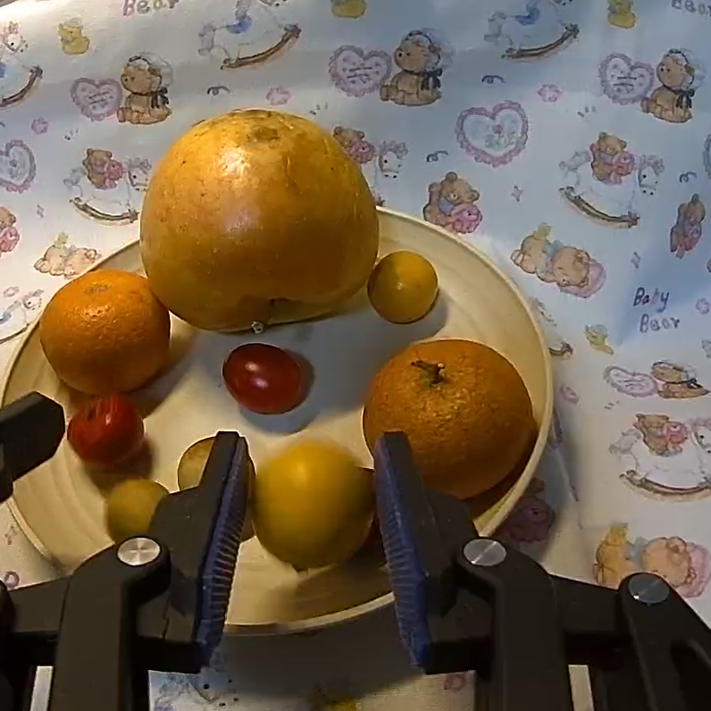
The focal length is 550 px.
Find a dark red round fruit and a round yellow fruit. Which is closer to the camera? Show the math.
Dark red round fruit: pixel (265, 379), depth ≈ 17.8 cm
Round yellow fruit: pixel (313, 504), depth ≈ 10.6 cm
Depths: 10.6 < 17.8
Closer: round yellow fruit
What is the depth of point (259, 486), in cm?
11.2
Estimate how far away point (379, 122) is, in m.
0.250
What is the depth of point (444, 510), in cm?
9.2
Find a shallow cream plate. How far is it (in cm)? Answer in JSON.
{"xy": [527, 330], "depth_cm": 18.2}
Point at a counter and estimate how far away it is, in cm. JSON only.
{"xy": [670, 204], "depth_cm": 22.4}
